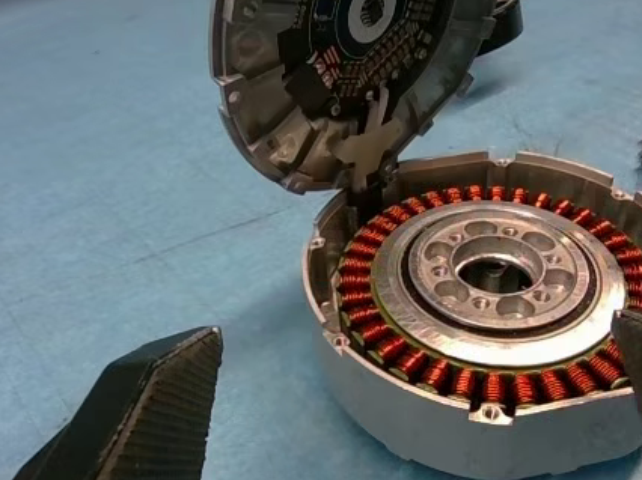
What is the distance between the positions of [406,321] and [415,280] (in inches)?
0.47

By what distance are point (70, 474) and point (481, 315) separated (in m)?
0.09

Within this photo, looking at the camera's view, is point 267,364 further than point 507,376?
Yes

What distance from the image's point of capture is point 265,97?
127 mm

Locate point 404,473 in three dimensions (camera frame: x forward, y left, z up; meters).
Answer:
(0.131, -0.019, -0.053)

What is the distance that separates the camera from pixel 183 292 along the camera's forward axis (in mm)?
184

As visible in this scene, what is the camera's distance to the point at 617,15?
31.8cm

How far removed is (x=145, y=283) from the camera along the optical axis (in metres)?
0.19

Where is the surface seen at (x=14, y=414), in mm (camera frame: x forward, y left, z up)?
(155, 78, -45)

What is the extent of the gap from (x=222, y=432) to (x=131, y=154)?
14.2 centimetres

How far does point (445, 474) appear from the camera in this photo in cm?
13.0

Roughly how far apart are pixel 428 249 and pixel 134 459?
0.314 ft

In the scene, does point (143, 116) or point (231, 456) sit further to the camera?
point (143, 116)

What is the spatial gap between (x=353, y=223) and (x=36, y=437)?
9.7 centimetres

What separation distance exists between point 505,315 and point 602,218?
0.154 ft

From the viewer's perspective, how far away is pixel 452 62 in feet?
0.54

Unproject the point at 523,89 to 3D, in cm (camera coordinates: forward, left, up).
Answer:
(26.3, -9.1, 6.8)

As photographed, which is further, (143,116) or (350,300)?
(143,116)

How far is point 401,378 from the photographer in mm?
125

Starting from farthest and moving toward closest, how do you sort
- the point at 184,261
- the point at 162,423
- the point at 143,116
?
the point at 143,116, the point at 184,261, the point at 162,423

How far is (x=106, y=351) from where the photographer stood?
0.17 meters

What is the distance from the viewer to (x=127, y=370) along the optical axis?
3.19 inches

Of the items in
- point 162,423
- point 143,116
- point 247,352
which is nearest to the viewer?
point 162,423
